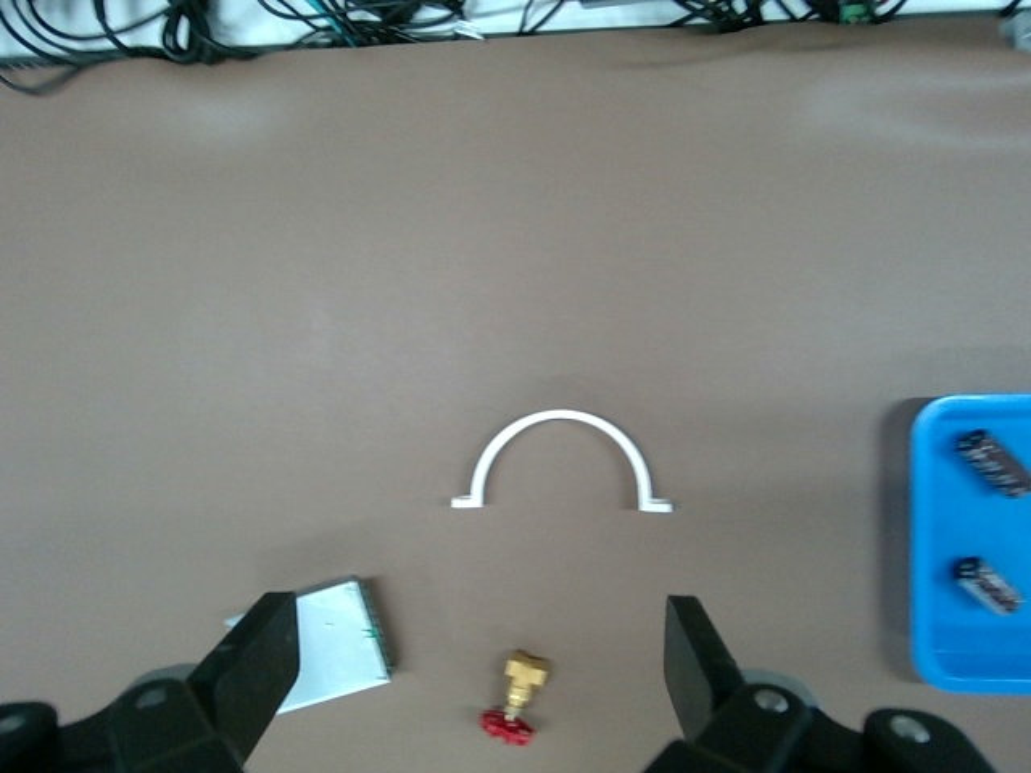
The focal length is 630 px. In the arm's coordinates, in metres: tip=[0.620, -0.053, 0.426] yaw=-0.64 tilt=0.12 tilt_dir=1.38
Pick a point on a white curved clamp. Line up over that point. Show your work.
White curved clamp: pixel (471, 500)
Going straight down, the gripper lands at: (534, 465)
Offset right in the image ≈ -0.058 m
Offset up in the image ≈ -0.028 m
Image right, in the arm's axes = (cos(yaw), sin(yaw)) = (cos(-0.64), sin(-0.64)) = (0.802, -0.597)
Image up, in the arm's axes = (-sin(yaw), cos(yaw)) = (0.597, 0.802)
Move = offset right · image right + offset up · image up = -0.058 · (0.802, -0.597) + (-0.028) · (0.597, 0.802) = (-0.063, 0.012) m
Goal = tip + move = (0.620, -0.053) + (-0.063, 0.012) = (0.557, -0.041) m
Length of the move = √((-0.063)² + 0.012²) = 0.064 m
Lined up already (within 0.02 m)? 0.064 ≥ 0.02, so no
